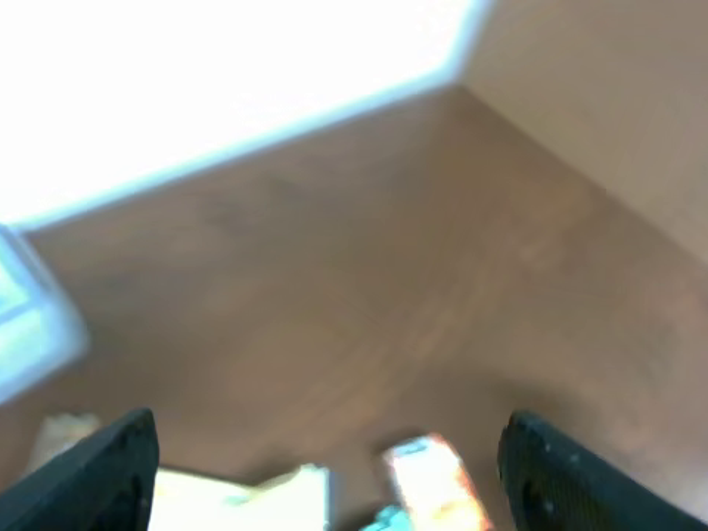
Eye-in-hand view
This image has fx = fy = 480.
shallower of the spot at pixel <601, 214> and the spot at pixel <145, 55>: the spot at pixel <145, 55>
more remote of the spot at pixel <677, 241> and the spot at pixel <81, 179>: the spot at pixel <677, 241>
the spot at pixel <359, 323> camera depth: 49 cm
